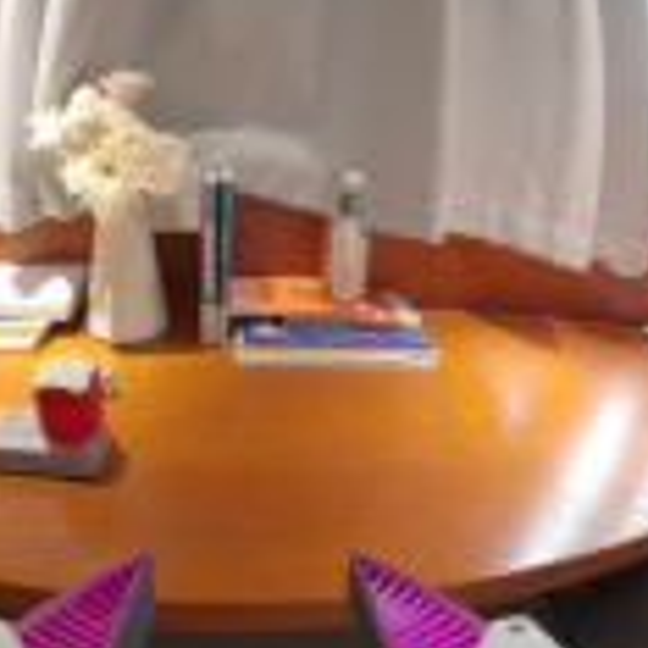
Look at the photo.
How far is pixel (562,141) from me, looking through this camera?
Options: 7.3 inches | 14.3 inches | 27.7 inches | 53.9 inches
Answer: 27.7 inches
How far is pixel (274,152) from me, looking through this camera?
Options: 54.8 inches | 180.5 inches | 30.2 inches | 99.5 inches
Answer: 30.2 inches
How far is pixel (119,373) from me, looking through this camera?
Options: 23.4 inches | 47.5 inches
Answer: 23.4 inches
How far is pixel (362,346) from me, looking through this camera?
Options: 13.2 inches | 27.5 inches
Answer: 27.5 inches
How far is pixel (24,207) from me, looking through this camera?
Options: 23.8 inches | 12.2 inches
Answer: 23.8 inches
How far is pixel (96,41) from me, looking through this camera?
Options: 12.0 inches | 22.3 inches
Answer: 22.3 inches
